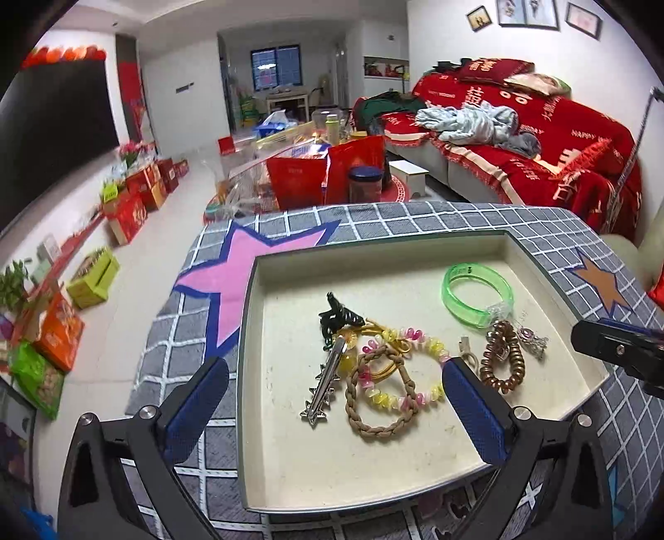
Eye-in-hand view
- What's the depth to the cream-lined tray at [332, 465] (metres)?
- Approx. 0.131 m
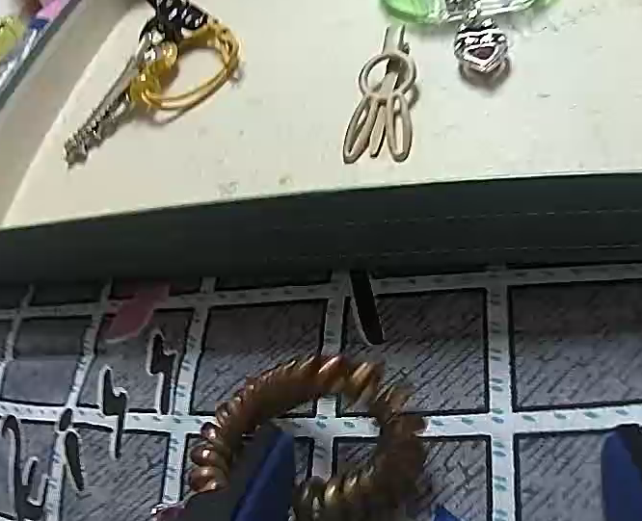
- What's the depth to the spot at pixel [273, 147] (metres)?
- Approx. 0.199 m
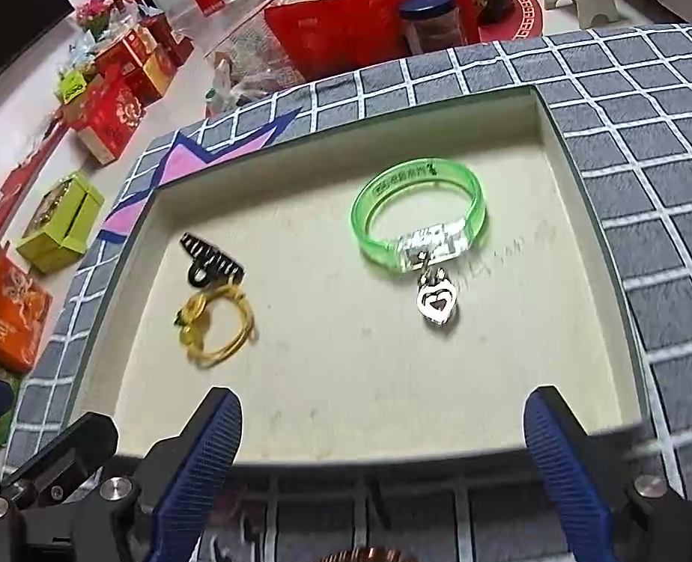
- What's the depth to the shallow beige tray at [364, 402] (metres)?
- Approx. 0.204 m
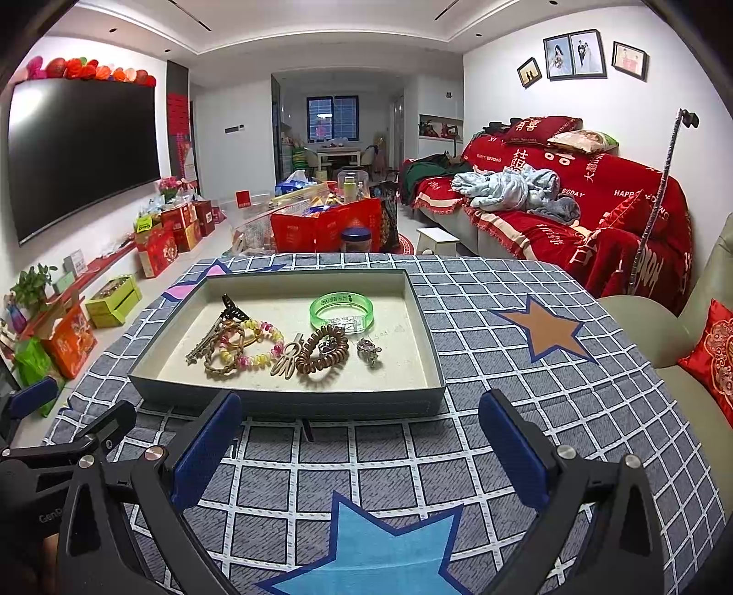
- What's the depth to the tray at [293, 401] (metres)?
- Approx. 0.202 m
